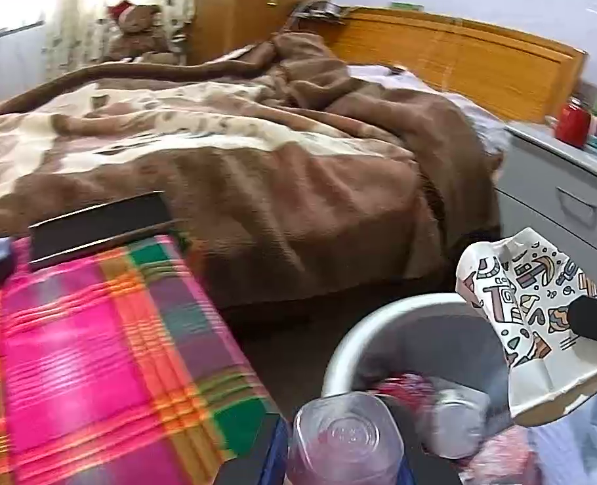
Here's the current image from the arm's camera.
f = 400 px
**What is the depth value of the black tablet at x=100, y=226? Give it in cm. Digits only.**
37.6

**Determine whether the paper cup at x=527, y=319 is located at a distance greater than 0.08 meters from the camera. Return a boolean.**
true

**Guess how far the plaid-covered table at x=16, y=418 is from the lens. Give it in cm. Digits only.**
19.3

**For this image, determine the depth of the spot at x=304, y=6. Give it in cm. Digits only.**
175.6

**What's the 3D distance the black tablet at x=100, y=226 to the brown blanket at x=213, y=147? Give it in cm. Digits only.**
33.8

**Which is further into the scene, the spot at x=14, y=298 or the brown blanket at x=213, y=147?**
brown blanket at x=213, y=147

